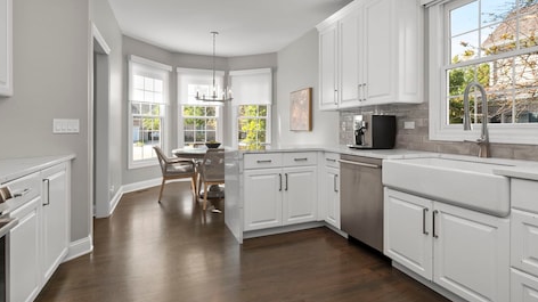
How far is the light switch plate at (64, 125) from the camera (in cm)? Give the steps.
Endpoints: (52, 126), (79, 126)
Real span ≈ 23.6 cm
Span in pixels = 79 − 52 = 27 px
Focal length ≈ 310 px
Distance from the camera = focal length × real span / span in pixels = 310 × 23.6 / 27 = 271.0 cm
